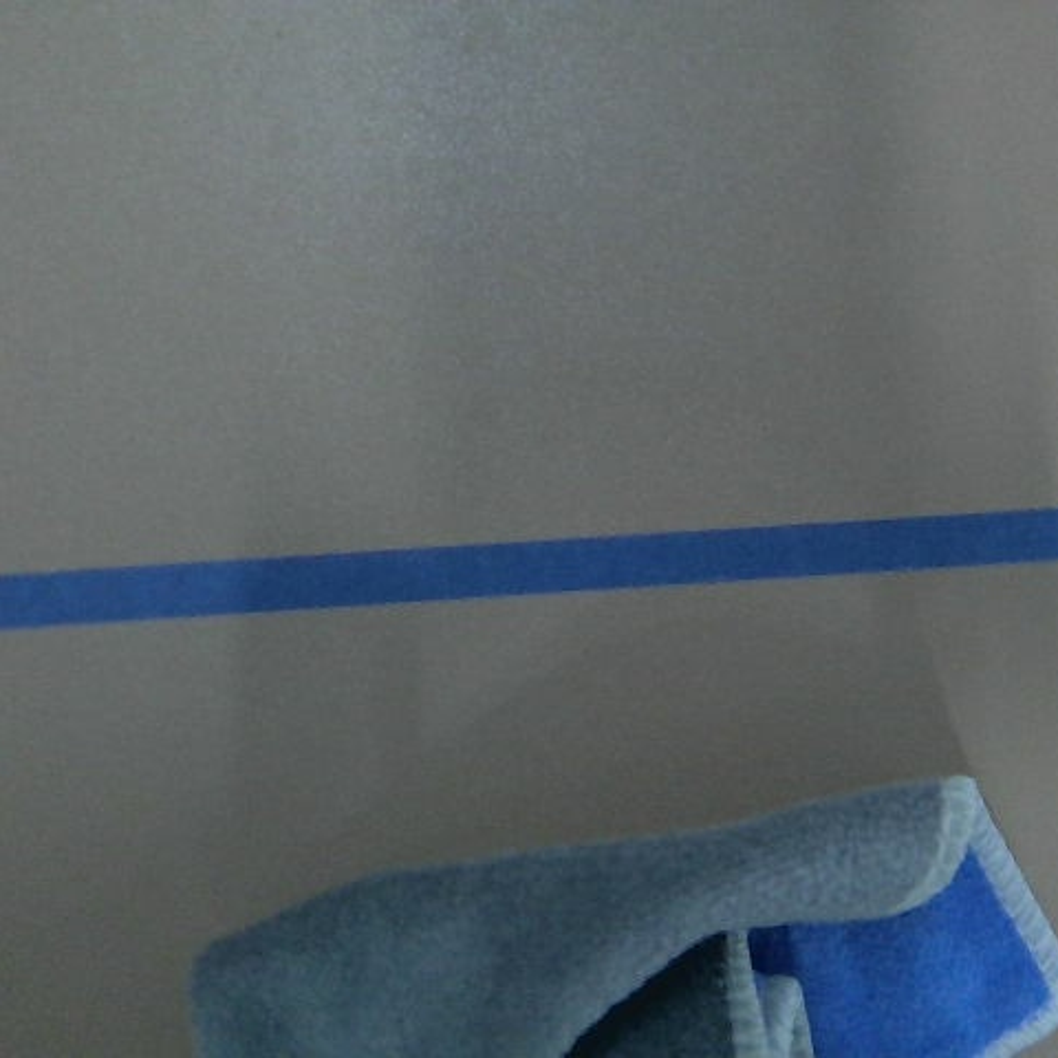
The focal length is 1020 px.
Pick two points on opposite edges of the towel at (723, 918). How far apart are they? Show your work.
Real size ≈ 15.2 cm
Edges: (274, 918), (1041, 918)
Size in the image = 1041 - 274 = 767 px
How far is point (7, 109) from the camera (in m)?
0.20
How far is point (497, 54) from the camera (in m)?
0.20
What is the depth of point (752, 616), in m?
0.21
